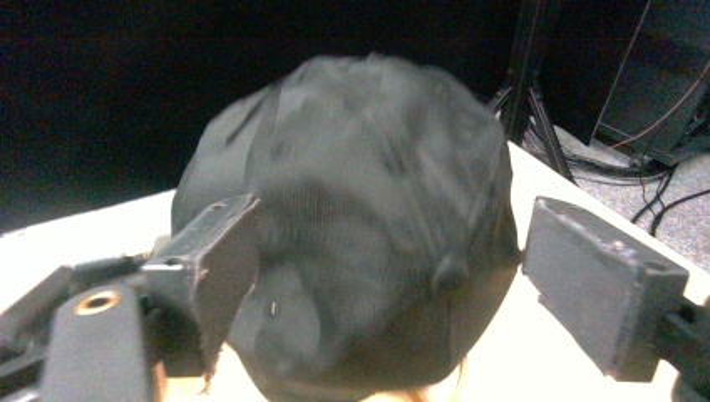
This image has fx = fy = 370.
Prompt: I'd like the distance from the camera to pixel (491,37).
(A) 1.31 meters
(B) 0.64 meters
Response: A

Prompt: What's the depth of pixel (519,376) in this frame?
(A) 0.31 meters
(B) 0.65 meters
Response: A

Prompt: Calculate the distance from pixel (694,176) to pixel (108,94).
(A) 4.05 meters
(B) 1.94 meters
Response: B

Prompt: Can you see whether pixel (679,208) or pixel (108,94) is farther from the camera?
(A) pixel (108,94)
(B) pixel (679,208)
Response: B

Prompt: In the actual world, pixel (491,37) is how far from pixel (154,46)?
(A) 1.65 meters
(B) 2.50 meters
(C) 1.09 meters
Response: C

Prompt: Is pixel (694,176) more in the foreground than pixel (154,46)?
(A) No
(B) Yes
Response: A

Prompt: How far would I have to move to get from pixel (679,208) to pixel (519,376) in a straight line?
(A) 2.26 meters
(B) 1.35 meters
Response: B

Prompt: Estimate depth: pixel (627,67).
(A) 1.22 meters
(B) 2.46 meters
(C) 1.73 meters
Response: A

